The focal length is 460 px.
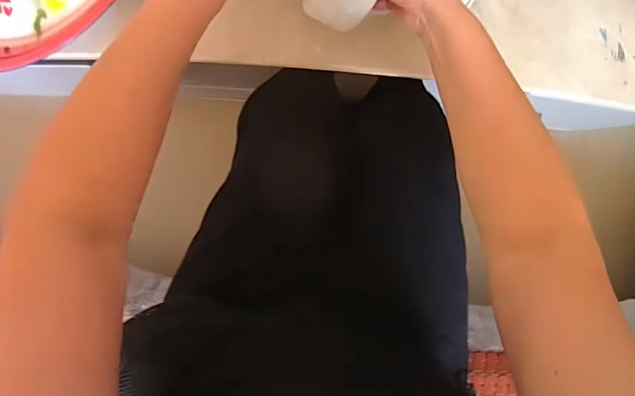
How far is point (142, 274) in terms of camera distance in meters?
0.71

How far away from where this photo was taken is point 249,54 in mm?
497

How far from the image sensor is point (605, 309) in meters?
0.25

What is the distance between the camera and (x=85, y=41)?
0.41 m

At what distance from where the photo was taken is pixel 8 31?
436 mm
